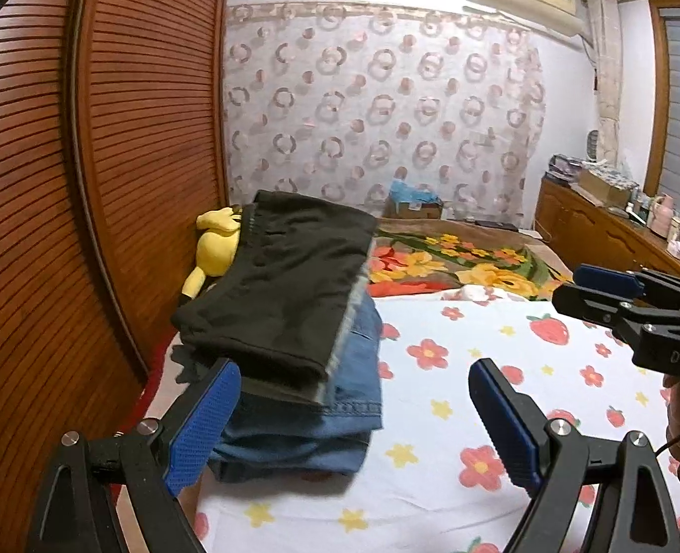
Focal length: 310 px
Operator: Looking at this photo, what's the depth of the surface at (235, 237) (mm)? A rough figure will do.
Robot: Measured from the camera, the surface at (235, 237) is 906mm away.
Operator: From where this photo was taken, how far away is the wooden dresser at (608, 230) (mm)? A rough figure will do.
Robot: Looking through the camera, the wooden dresser at (608, 230) is about 1219mm away.
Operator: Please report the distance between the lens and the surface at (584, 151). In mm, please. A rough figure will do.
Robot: The distance between the lens and the surface at (584, 151) is 1693mm.
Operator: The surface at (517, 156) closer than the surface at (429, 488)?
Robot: nope
